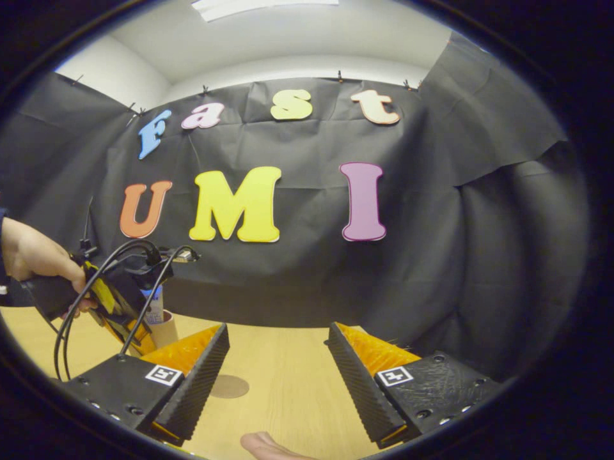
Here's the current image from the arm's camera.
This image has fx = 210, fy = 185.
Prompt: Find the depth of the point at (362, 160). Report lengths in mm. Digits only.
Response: 720

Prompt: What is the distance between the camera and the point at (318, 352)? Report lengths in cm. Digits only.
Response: 49

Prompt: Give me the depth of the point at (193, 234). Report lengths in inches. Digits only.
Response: 28

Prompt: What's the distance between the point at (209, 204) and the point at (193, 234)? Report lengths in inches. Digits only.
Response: 6

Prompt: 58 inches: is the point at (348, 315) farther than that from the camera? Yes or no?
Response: no

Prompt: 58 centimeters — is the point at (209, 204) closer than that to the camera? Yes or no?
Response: no

